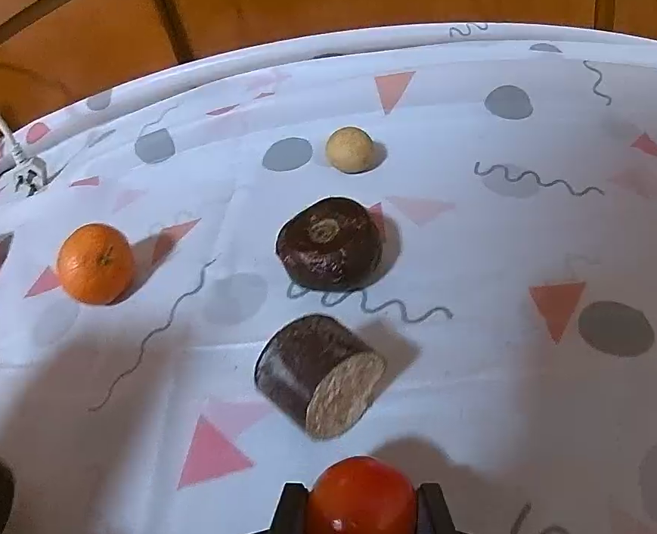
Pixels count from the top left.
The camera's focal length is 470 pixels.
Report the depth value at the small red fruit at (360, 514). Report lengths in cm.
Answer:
9.7 cm
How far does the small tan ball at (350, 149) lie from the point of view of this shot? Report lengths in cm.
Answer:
24.3 cm
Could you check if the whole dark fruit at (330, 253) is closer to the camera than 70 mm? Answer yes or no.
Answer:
No
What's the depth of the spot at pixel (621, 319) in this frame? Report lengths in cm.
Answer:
15.1 cm
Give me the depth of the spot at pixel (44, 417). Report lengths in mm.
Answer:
167 mm
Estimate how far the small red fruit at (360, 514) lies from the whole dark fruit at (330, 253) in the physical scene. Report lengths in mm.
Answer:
102 mm
